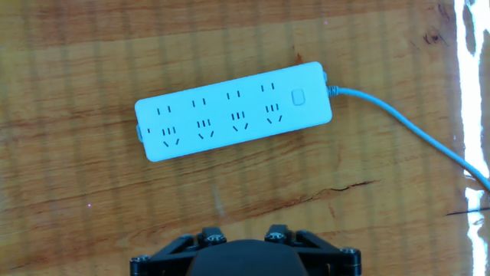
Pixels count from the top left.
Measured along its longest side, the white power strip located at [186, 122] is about 8.8 inches.
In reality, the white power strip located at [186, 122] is 2.8 inches wide.
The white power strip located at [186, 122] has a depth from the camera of 15.8 inches.
